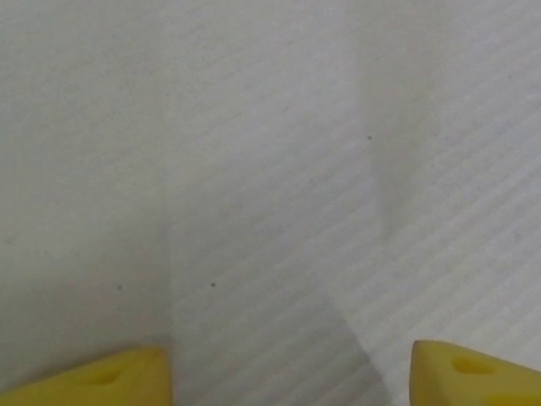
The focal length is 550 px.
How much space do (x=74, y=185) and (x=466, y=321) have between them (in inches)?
3.21

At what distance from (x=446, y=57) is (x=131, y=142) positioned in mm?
74

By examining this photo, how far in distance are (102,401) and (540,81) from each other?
4.59 inches

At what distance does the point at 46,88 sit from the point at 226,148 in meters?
0.037

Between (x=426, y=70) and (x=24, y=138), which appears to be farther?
(x=426, y=70)

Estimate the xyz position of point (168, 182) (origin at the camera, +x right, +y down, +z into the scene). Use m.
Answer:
(-0.020, -0.004, 0.108)

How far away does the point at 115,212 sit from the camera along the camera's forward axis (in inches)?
4.11

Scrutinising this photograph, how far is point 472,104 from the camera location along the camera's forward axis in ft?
0.409

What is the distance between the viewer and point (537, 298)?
11.7 cm

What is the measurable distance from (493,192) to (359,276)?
0.037 m

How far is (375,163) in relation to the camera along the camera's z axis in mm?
117

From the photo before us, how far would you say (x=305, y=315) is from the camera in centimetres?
10.7

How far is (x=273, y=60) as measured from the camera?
11.8 centimetres

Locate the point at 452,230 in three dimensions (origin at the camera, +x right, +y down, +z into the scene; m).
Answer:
(0.038, 0.006, 0.117)

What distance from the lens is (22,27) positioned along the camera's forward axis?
10.9 centimetres

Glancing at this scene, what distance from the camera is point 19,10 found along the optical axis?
0.110m

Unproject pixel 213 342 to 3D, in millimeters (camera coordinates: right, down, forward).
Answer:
(-10, 25, 103)

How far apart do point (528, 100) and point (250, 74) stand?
6.6 cm

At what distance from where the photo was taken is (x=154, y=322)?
0.333 feet
